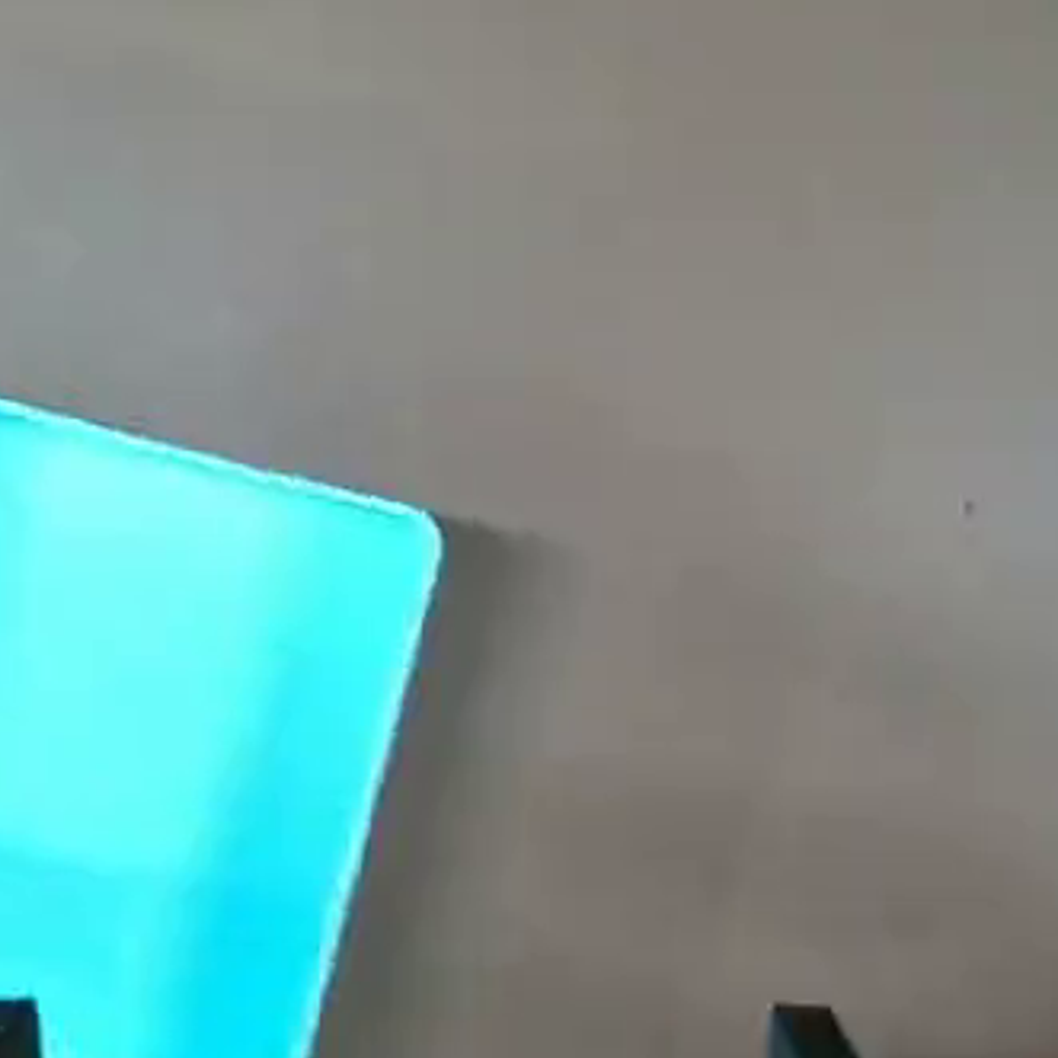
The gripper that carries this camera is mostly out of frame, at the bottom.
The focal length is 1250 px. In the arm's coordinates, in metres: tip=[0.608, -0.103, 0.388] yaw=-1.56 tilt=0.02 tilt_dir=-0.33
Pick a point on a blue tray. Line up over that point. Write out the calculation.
Blue tray: at (59, 692)
Where the gripper would land: (469, 640)
Error right in the image: about -0.180 m
Error up in the image: about -0.022 m
Image right, in the arm's axes = (cos(yaw), sin(yaw)) = (cos(-1.56), sin(-1.56)) = (0.011, -1.000)
Image up, in the arm's axes = (-sin(yaw), cos(yaw)) = (1.000, 0.011)
Move = error right * image right + error up * image up = -0.180 * (0.011, -1.000) + (-0.022) * (1.000, 0.011) = (-0.024, 0.180) m
Target = tip + move = (0.608, -0.103) + (-0.024, 0.180) = (0.584, 0.077) m
Length of the move = sqrt((-0.024)^2 + 0.180^2) = 0.182 m
Lined up before the move (within 0.02 m)? 0.182 >= 0.02, so no
